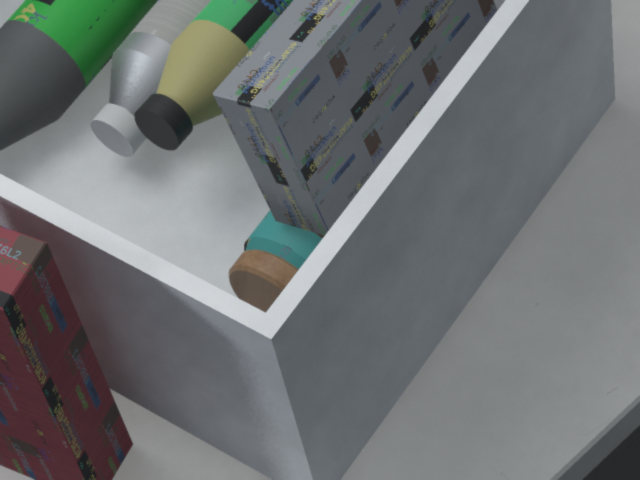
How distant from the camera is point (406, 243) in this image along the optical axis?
1.111 metres

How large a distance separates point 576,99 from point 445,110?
16.8 centimetres

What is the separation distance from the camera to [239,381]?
3.581 ft

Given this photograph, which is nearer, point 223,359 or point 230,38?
point 223,359

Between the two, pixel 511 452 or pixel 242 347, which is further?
pixel 511 452

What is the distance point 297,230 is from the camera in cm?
118.1

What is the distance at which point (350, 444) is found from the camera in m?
1.162

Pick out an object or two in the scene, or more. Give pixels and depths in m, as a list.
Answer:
- bottle (203, 67): 1.213 m

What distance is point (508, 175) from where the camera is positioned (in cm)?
119.0

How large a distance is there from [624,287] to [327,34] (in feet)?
0.738

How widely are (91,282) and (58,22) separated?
236 mm

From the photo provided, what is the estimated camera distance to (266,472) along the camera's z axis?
117.3 cm

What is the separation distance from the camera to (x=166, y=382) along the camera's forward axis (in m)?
1.157

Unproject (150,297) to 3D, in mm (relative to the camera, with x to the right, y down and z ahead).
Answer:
(-81, 28, 1075)

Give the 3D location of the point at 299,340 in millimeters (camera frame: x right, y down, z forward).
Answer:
(-10, 47, 1051)

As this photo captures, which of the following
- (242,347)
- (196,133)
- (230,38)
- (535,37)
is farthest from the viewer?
(196,133)

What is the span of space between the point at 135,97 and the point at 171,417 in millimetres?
189

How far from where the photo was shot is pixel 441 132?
108.9cm
